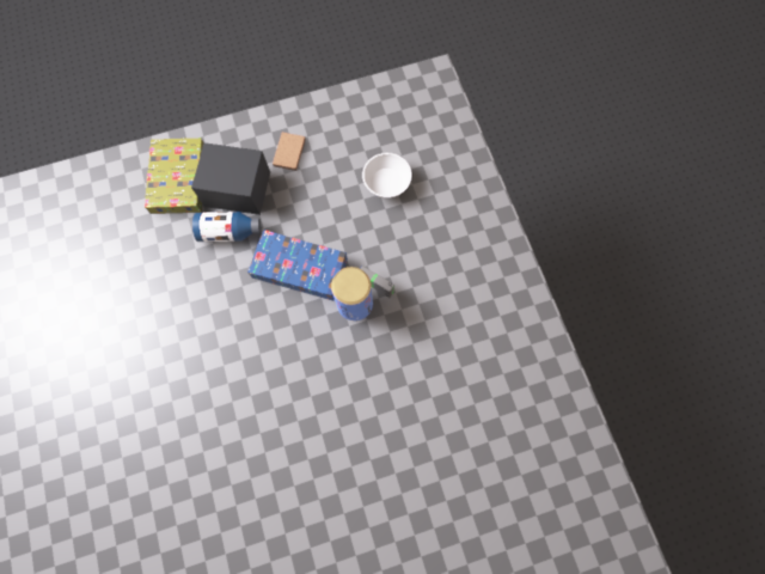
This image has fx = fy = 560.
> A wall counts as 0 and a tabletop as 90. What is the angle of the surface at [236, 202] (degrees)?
roughly 0 degrees
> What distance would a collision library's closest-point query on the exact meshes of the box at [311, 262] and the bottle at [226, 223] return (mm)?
roughly 9 millimeters
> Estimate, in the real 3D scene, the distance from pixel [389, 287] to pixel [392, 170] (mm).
roughly 259 millimeters
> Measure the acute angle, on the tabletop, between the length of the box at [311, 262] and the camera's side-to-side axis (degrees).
roughly 16 degrees
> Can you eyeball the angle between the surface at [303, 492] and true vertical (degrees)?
roughly 90 degrees
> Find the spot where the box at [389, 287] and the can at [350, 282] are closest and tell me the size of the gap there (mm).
roughly 11 millimeters
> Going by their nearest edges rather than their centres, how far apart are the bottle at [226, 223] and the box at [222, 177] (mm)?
roughly 13 millimeters
